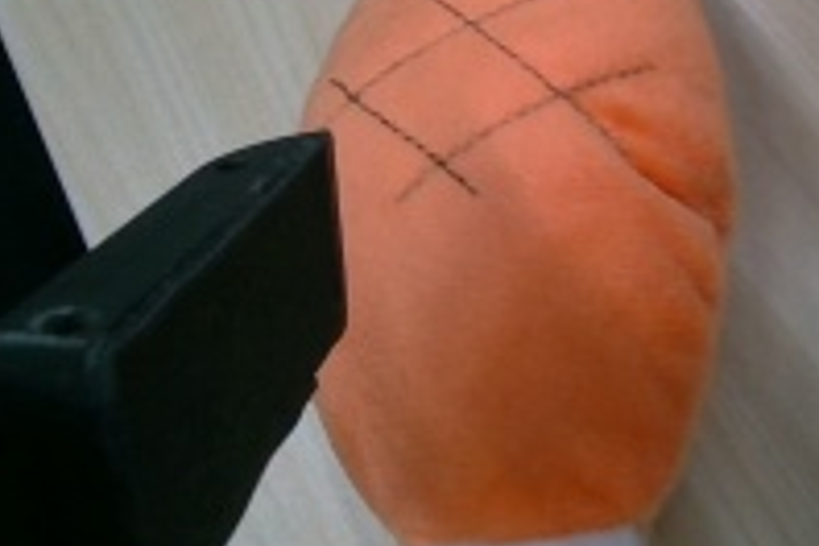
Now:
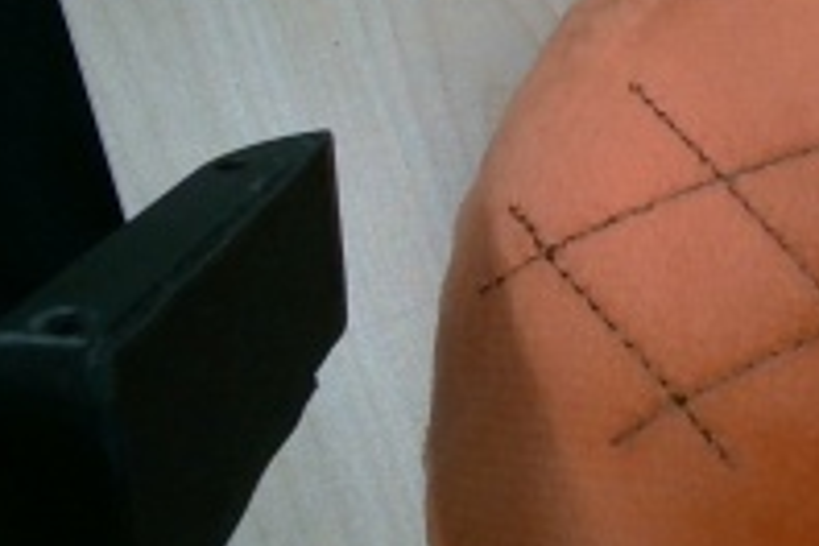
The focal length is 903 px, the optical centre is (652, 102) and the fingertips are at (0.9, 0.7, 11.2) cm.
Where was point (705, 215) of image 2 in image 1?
[458, 48]
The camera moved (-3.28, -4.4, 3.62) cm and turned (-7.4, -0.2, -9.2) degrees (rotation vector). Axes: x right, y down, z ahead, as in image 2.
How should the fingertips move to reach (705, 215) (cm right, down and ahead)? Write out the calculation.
In image 1: (458, 48)
Lens distortion: small
Without the rotation = (458, 48) rotated by (7.4, 0.2, 9.2) degrees = (479, -101)
Disparity in y = -101 − 215 = -316 px
Pixels from centre = -101 − 102 = -203 px
Depth = (focal length × move down − pixels from centre × move ahead) / disparity = (903 × (-4.4) − (-203) × 3.62) / (-316) = (-3973.2 − (-734.86)) / (-316) = -3238.34 / (-316) = 10.2 cm
Right of the camera = (x − centre x) × depth / focal length = (705 − 652) × 10.2 / 903 = 0.6 cm
Down from the camera = (y − centre y) × depth / focal length = (215 − 102) × 10.2 / 903 = 1.3 cm
Offset = (right, down, depth) − fingertips = (0.6, 1.3, 10.2) − (0.9, 0.7, 11.2) = (-0.3, 0.6, -1.0) cm
Between the fingers? yes
